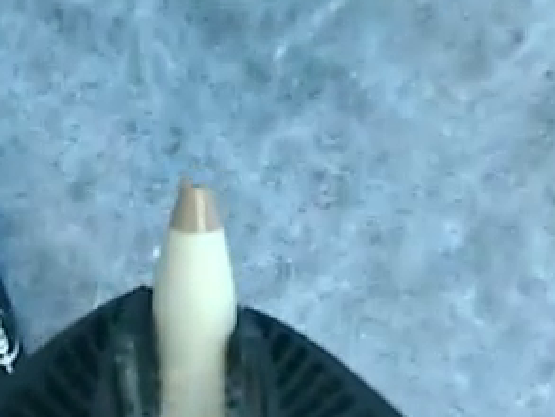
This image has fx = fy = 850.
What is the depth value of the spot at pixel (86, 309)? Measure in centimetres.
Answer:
I'd say 15.2 cm.
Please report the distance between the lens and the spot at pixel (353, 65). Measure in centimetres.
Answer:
13.9 cm.
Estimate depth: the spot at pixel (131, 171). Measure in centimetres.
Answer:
It's about 14.4 cm away.
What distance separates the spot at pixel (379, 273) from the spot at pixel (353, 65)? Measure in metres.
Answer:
They're about 0.038 m apart.
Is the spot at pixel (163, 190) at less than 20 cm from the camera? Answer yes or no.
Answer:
Yes
